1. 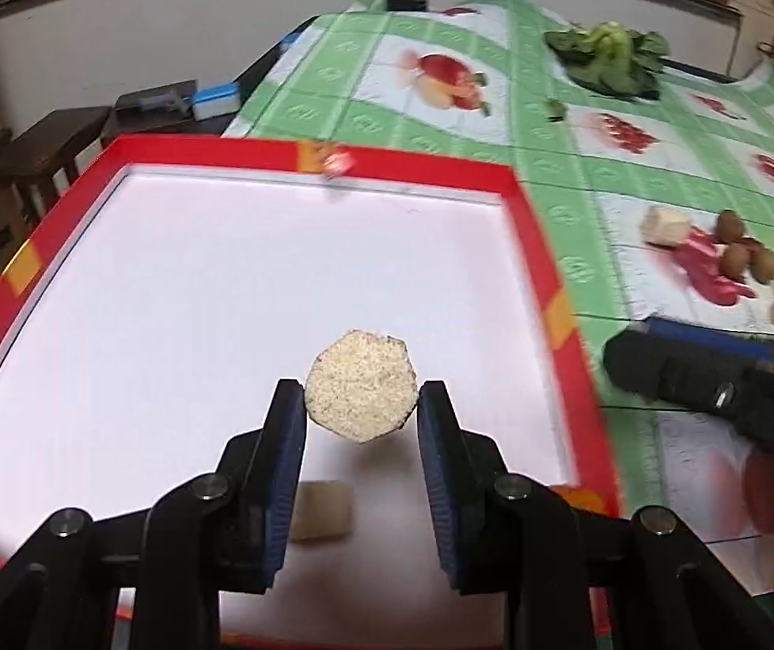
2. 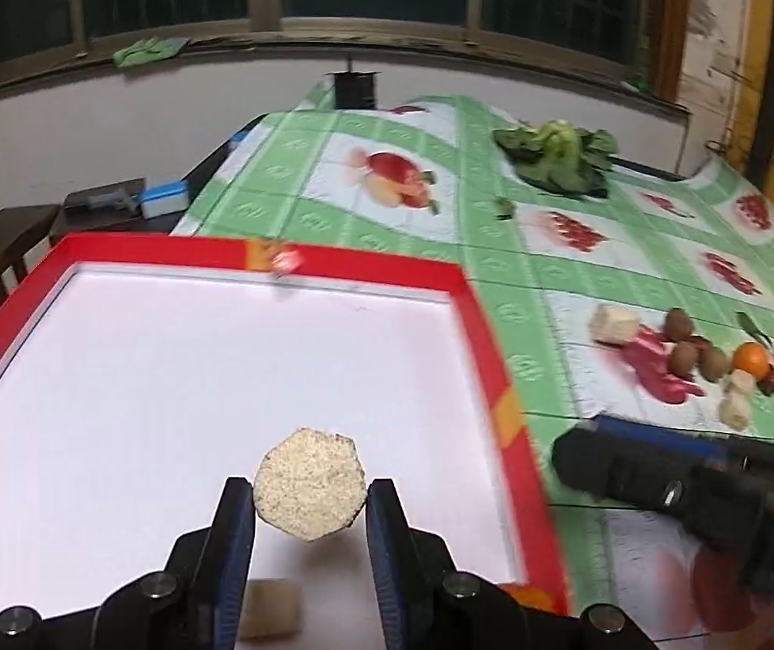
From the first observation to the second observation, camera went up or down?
up
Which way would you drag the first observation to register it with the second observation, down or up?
down
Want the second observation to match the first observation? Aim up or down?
down
